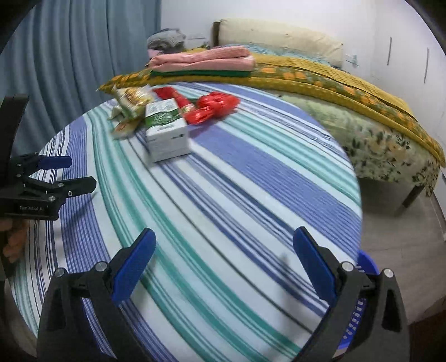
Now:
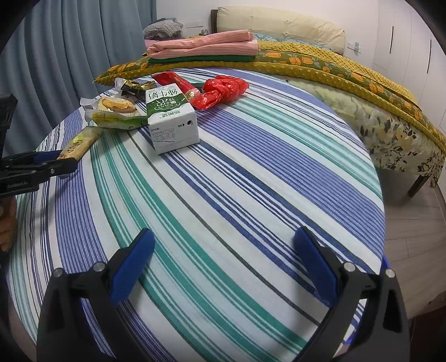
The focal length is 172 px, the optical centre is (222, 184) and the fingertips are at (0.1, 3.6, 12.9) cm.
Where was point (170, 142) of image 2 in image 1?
[165, 152]
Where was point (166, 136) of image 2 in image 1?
[162, 146]
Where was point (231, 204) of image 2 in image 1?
[216, 208]
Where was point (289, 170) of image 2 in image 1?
[268, 179]
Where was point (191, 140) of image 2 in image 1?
[183, 150]
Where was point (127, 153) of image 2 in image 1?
[127, 159]
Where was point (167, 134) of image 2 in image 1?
[162, 144]
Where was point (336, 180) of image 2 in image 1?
[314, 188]
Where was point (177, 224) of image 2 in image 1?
[173, 228]
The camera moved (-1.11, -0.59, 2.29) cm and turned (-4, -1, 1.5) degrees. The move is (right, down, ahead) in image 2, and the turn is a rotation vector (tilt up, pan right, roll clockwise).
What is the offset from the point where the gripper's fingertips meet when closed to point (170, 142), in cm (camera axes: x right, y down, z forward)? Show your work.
Same point in image 1: (165, 152)
Lens distortion: small
With the camera's turn undone = (165, 152) rotated by (4, 1, -1.5) degrees = (166, 141)
Disparity in x = 166 − 170 = -4 px, too small to triangulate
Depth by eye ≈ 16.1 cm
Right of the camera ≈ -5.2 cm
Down from the camera ≈ -4.1 cm
From the fingertips = (right, down, depth) − fingertips = (-5.2, -4.1, 16.1) − (0.1, 3.6, 12.9) = (-5.3, -7.7, 3.2) cm
Between the fingers? no
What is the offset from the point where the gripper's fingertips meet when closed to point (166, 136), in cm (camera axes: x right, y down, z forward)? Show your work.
Same point in image 1: (162, 146)
Lens distortion: small
With the camera's turn undone = (162, 146) rotated by (4, 1, -1.5) degrees = (163, 135)
Disparity in x = 163 − 166 = -3 px, too small to triangulate
Depth by eye ≈ 15.4 cm
Right of the camera ≈ -5.4 cm
Down from the camera ≈ -4.6 cm
From the fingertips = (right, down, depth) − fingertips = (-5.4, -4.6, 15.4) − (0.1, 3.6, 12.9) = (-5.5, -8.2, 2.5) cm
Between the fingers? no
